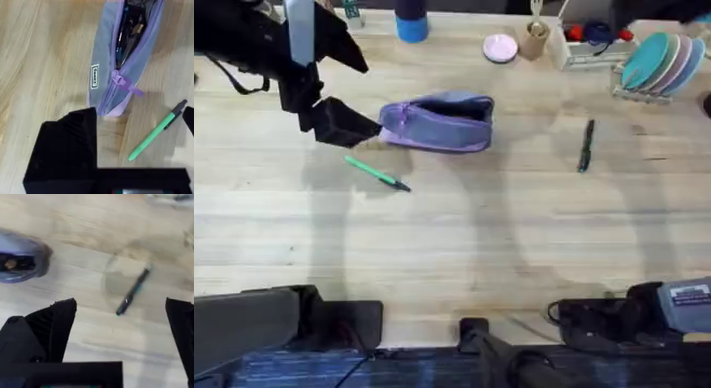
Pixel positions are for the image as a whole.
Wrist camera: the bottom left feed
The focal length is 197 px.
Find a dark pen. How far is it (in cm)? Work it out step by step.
Pixel: (133, 291)
Opposite edges: (118, 315), (151, 264)
Span in the image = √((151 - 118)² + (315 - 264)²) = 61 px
Physical span ≈ 14.2 cm
Distance from the camera = focal length · physical span / span in the image = 197 · 14.2 / 61 = 45.9 cm
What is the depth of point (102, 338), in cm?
48.2
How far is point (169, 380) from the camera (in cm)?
49.8
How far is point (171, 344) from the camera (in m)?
0.48
